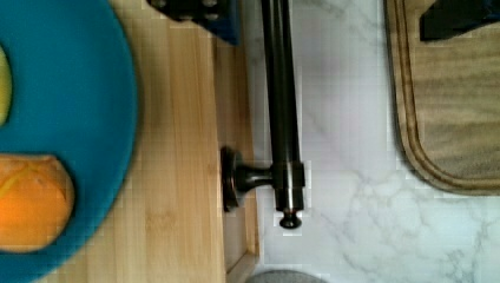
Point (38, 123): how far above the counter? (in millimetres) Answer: 127
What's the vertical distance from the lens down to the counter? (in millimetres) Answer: 355
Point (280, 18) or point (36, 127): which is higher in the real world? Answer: point (36, 127)
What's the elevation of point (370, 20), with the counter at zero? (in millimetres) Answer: 0
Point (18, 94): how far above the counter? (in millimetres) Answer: 127
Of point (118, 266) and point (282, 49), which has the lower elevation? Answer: point (282, 49)
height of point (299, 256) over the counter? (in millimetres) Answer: 0
